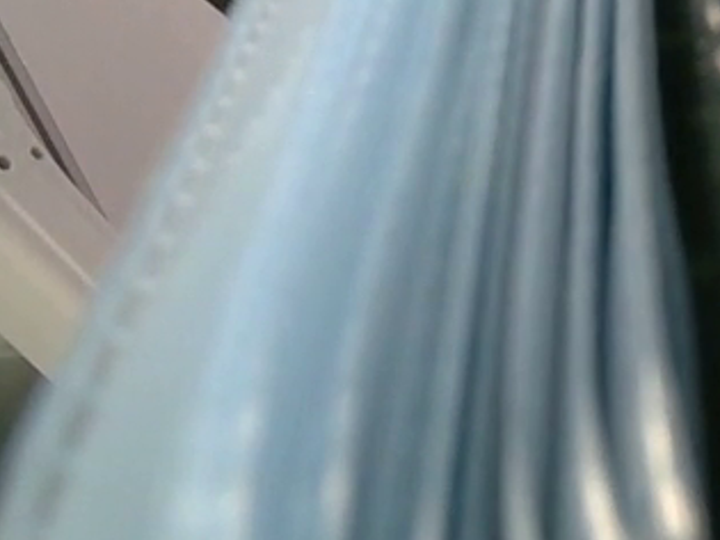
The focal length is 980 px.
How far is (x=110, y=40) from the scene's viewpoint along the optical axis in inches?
29.52

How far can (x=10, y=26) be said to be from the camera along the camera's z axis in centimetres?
76.6

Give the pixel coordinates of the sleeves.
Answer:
[366, 422]

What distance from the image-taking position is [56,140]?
0.805 m

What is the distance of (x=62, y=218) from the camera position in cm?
44.2
